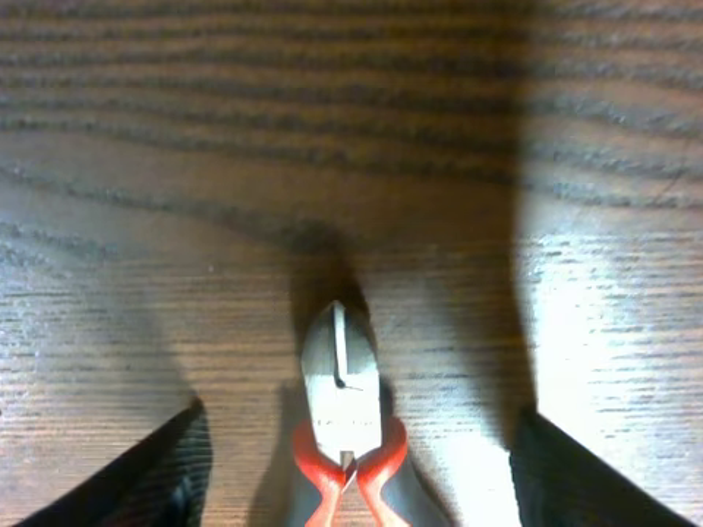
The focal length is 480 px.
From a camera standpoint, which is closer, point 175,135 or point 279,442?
point 175,135

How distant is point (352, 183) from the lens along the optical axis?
7.3cm

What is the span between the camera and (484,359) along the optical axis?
8.8cm

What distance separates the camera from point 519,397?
92 millimetres

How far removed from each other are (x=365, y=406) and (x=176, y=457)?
1.29 inches

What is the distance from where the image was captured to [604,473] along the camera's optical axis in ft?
0.22

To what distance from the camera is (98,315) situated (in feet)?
0.28

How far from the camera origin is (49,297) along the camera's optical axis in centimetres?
8.4

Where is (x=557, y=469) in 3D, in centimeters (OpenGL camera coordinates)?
(3.2, -3.2, -7.2)

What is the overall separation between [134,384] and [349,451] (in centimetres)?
4.4

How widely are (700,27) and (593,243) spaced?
3.2 centimetres

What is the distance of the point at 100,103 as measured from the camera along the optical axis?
0.07m

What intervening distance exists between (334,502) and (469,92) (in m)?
0.08

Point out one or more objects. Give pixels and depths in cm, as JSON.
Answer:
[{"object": "red-handled cutters", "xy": [339, 384], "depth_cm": 7.9}]

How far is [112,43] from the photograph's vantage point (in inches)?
2.53

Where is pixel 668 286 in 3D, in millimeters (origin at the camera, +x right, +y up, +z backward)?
(54, -4, -79)
